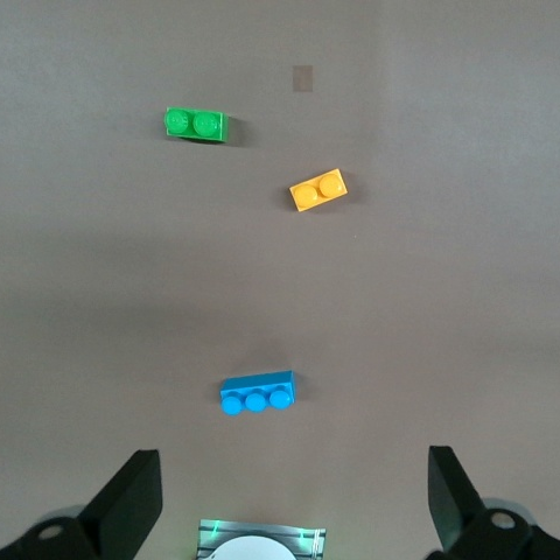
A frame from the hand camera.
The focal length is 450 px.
Fingertips to the green two-stud brick, what's the distance? Roughly is fine. Spell it out. Answer: forty-four centimetres
Say whether the block at (326, 187) is less than 90 centimetres from the pincer tips. Answer: yes
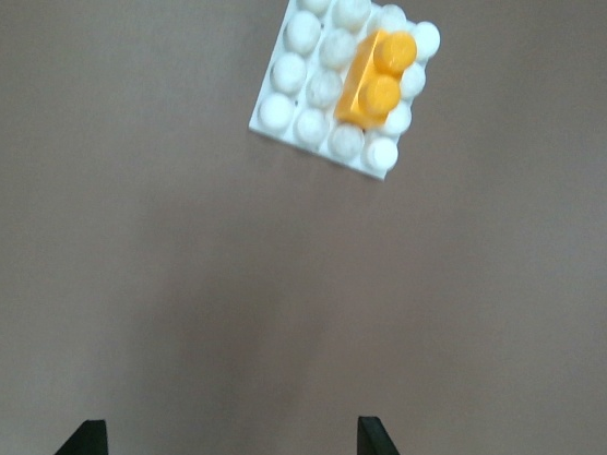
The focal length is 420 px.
Fingertips to the yellow block, what's the distance? Roughly is fine. Spell it out. Answer: twenty-seven centimetres
